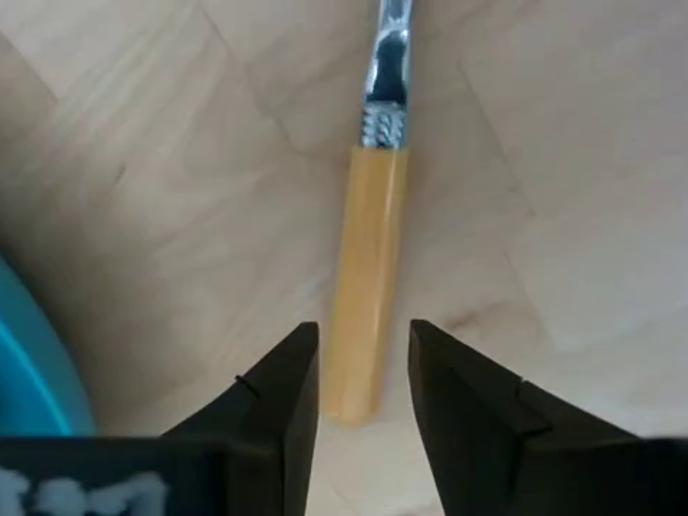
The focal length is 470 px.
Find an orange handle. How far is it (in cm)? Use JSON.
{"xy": [367, 263], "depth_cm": 12.9}
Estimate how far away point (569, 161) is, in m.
0.12
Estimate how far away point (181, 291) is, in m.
0.15
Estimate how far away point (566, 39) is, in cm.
10.4
